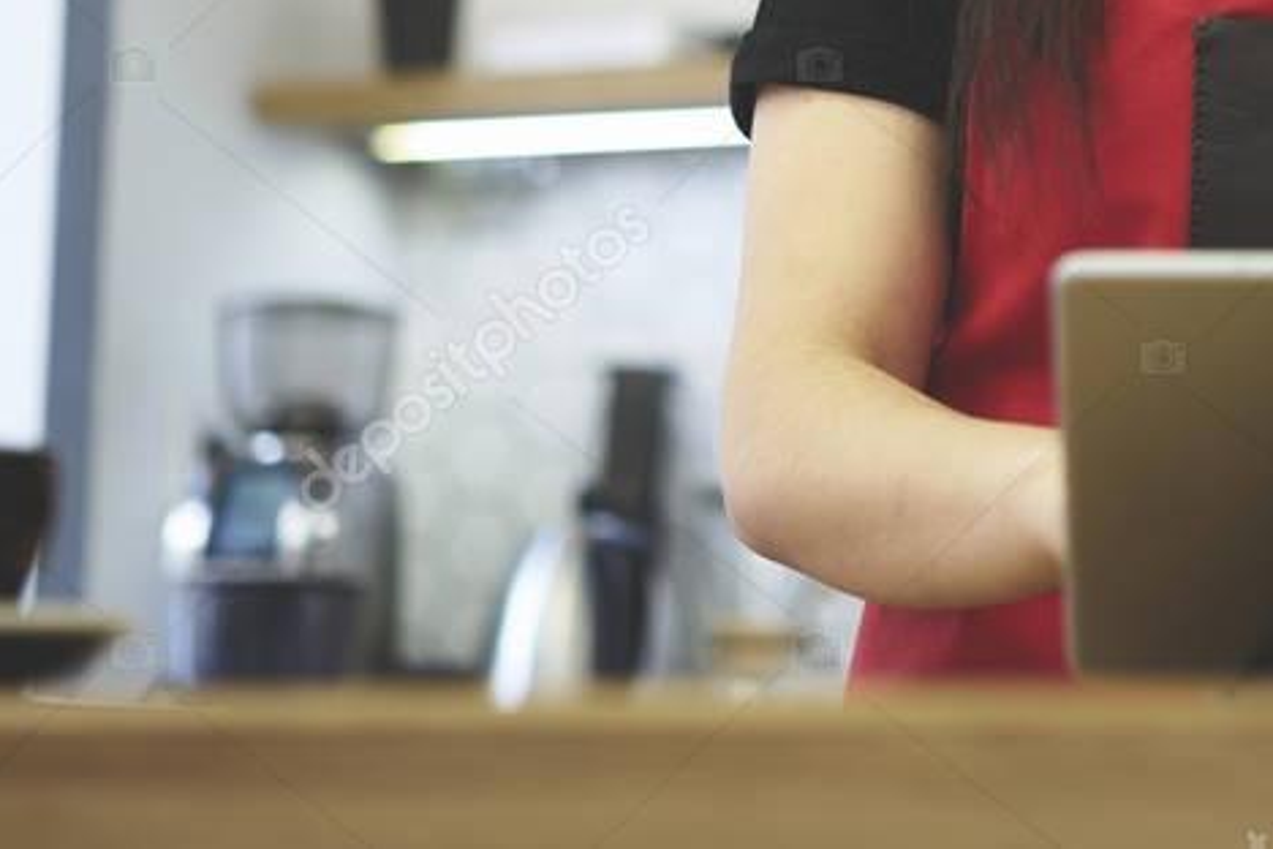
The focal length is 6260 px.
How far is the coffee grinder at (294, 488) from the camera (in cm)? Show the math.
Opposite edges: (279, 293), (279, 682)
Physical span ≈ 31.1 cm
Span in the image = 682 − 293 = 389 px
Distance = focal length × physical span / span in the image = 6260 × 31.1 / 389 = 500.5 cm
